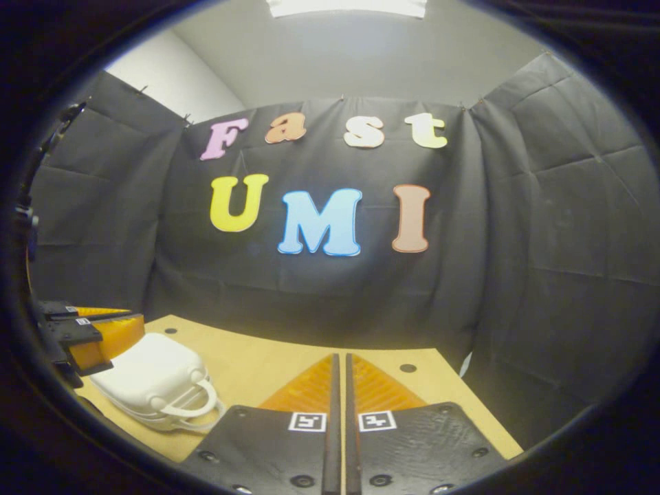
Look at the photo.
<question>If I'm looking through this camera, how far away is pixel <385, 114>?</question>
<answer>86.9 centimeters, roughly.</answer>
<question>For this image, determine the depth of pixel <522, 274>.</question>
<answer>Looks like 53.0 centimeters.</answer>
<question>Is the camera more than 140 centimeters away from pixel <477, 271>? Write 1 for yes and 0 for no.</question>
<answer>0</answer>
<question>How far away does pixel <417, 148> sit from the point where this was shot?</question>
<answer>It's 83.2 centimeters away.</answer>
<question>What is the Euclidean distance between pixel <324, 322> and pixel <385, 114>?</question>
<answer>That's roughly 111.9 centimeters.</answer>
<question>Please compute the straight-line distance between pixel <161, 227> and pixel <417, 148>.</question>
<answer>Roughly 141.3 centimeters.</answer>
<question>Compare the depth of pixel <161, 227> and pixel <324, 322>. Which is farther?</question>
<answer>That would be pixel <161, 227>.</answer>
